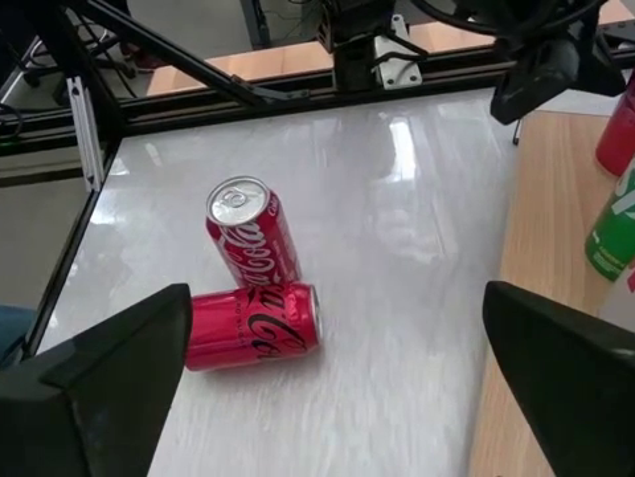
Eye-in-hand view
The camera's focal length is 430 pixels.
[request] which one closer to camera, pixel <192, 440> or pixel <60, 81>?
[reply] Pixel <192, 440>.
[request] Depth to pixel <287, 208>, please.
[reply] 50.4 centimeters.
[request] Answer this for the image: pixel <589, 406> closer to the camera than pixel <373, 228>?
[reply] Yes.
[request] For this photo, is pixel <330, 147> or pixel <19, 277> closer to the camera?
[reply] Pixel <330, 147>.
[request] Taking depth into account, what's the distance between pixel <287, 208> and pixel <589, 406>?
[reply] 44.1 centimeters.
